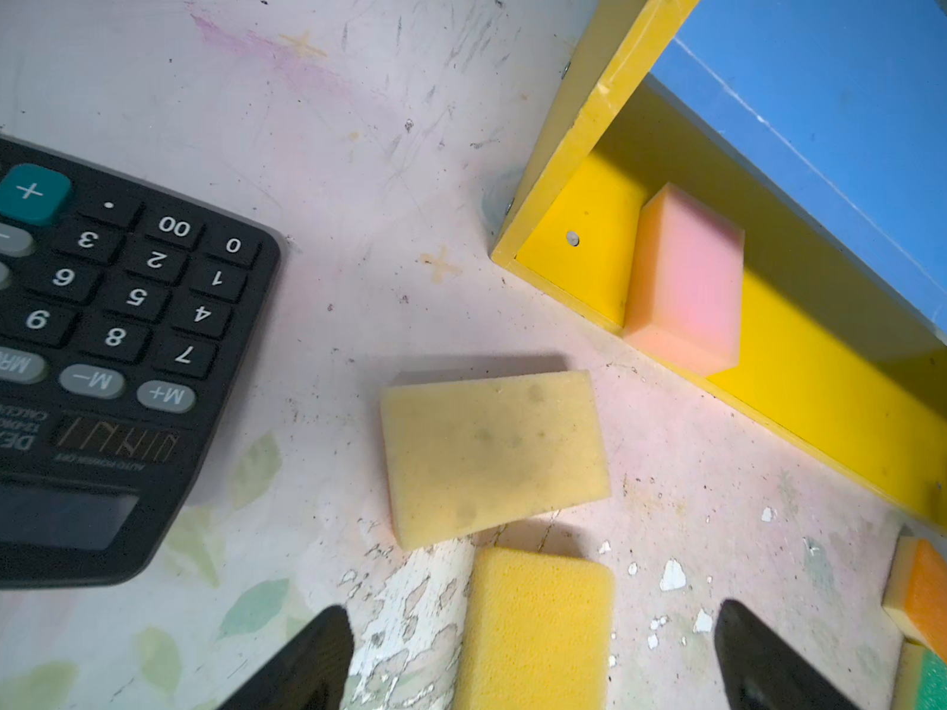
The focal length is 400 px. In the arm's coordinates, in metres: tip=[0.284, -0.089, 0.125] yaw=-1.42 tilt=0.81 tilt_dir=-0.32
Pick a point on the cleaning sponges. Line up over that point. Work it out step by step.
Cleaning sponges: pixel (495, 454)
Where the gripper would land: (421, 554)
Offset right in the image ≈ 0.029 m
Offset up in the image ≈ 0.044 m
Image right, in the arm's axes = (cos(yaw), sin(yaw)) = (cos(-1.42), sin(-1.42)) = (0.150, -0.989)
Image up, in the arm's axes = (-sin(yaw), cos(yaw)) = (0.989, 0.150)
Move = offset right · image right + offset up · image up = 0.029 · (0.150, -0.989) + 0.044 · (0.989, 0.150) = (0.048, -0.022) m
Target = tip + move = (0.284, -0.089) + (0.048, -0.022) = (0.332, -0.111) m
Distance to move = √(0.048² + (-0.022)²) = 0.053 m
Lined up before moving (within 0.02 m)? 0.053 ≥ 0.02, so no
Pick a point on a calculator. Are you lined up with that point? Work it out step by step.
Calculator: pixel (97, 344)
Where the gripper would land: (421, 554)
Offset right in the image ≈ -0.125 m
Offset up in the image ≈ 0.078 m
Image right, in the arm's axes = (cos(yaw), sin(yaw)) = (cos(-1.42), sin(-1.42)) = (0.150, -0.989)
Image up, in the arm's axes = (-sin(yaw), cos(yaw)) = (0.989, 0.150)
Move = offset right · image right + offset up · image up = -0.125 · (0.150, -0.989) + 0.078 · (0.989, 0.150) = (0.058, 0.135) m
Target = tip + move = (0.284, -0.089) + (0.058, 0.135) = (0.342, 0.046) m
Distance to move = √(0.058² + 0.135²) = 0.147 m
Lined up (within 0.02 m)? 0.147 ≥ 0.02, so no
